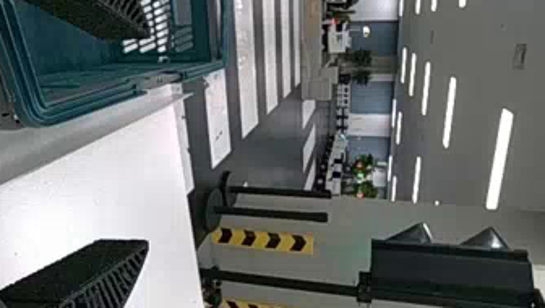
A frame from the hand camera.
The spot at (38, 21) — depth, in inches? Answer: 14.3 inches
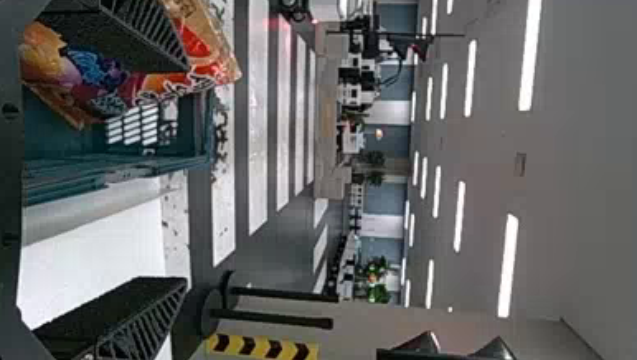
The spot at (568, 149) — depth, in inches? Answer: 113.9 inches
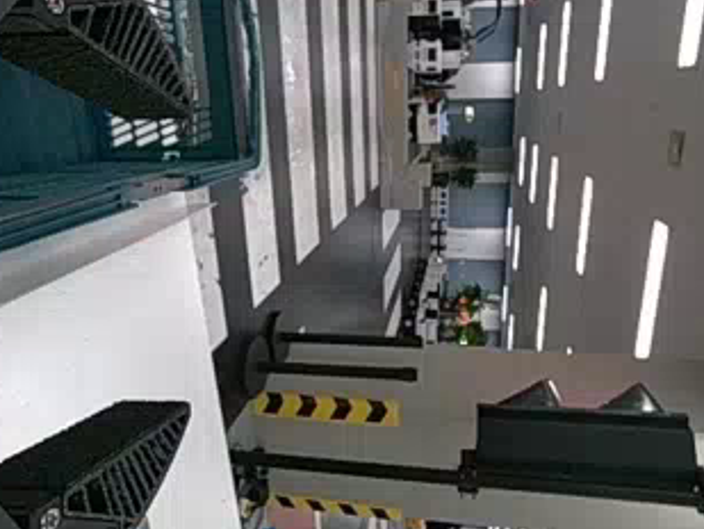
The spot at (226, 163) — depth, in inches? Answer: 15.7 inches
